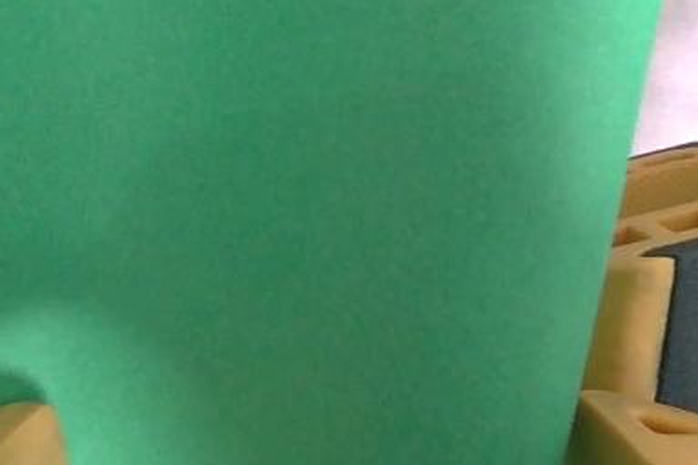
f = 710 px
[INFO] fingertip-to-green sheet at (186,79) lateral offset: 1.3 cm to the left.
[INFO] gripper-frame up/down to the green sheet: 4.6 cm up.
[INFO] the green sheet distance along gripper axis: 0.5 cm.
